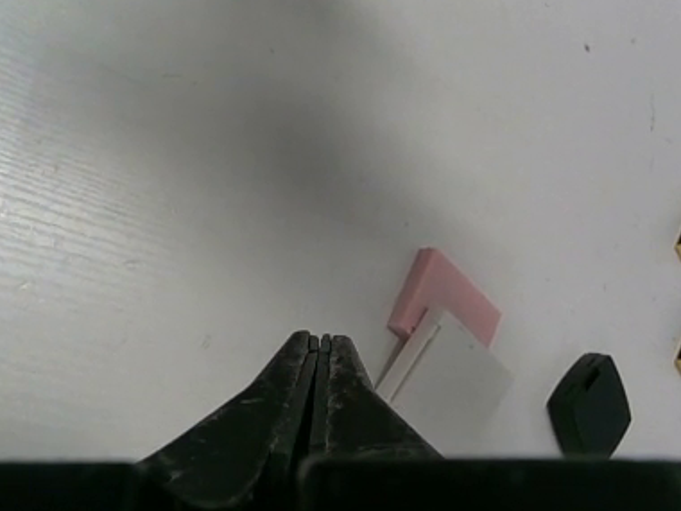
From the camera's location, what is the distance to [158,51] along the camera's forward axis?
0.992 feet

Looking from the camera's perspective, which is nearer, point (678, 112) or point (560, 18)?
point (560, 18)

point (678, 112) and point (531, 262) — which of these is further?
point (678, 112)

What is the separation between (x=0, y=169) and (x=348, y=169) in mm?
171

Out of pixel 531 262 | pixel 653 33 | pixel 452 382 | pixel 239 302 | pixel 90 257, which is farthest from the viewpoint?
pixel 653 33

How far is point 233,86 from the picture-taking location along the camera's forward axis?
32.6cm

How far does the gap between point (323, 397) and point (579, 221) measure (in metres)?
0.451

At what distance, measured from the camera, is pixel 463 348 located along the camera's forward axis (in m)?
0.389

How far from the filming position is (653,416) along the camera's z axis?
58.4cm

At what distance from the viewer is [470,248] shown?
43.4 centimetres

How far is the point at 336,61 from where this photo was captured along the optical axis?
366 millimetres

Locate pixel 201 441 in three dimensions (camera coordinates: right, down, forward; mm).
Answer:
(-17, 23, 87)

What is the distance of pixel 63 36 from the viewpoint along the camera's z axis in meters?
0.277

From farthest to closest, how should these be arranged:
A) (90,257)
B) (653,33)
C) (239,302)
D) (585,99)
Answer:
1. (653,33)
2. (585,99)
3. (239,302)
4. (90,257)

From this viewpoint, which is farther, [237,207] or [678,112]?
[678,112]

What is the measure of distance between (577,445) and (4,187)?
0.397 meters

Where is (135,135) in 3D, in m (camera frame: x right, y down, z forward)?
(-0.085, -0.050, 0.295)

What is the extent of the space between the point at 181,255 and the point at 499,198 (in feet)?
0.746

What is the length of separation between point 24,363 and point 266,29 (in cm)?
18.6

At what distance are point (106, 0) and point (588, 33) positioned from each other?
37.5 centimetres

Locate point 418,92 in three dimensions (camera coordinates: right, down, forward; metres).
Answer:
(0.045, -0.094, 0.406)

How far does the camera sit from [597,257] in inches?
20.88

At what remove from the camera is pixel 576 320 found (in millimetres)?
510
